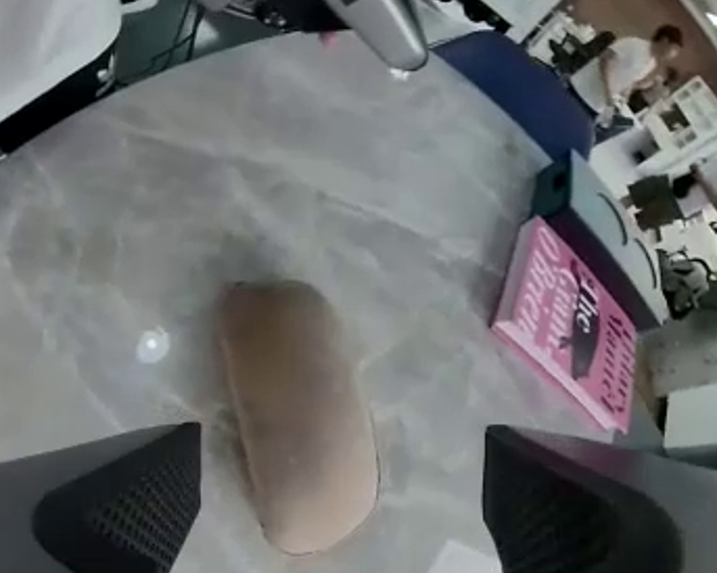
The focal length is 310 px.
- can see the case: yes
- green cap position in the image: not found
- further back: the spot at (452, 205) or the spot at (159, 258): spot at (452, 205)
